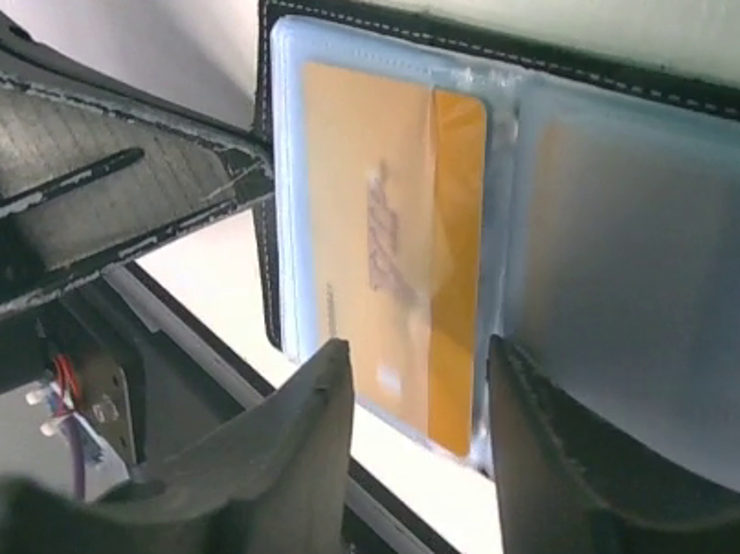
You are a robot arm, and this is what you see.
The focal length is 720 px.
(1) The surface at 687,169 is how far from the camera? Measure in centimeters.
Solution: 11.2 cm.
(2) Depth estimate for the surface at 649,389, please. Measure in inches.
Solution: 5.2 in.
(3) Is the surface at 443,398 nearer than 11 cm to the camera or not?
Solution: Nope.
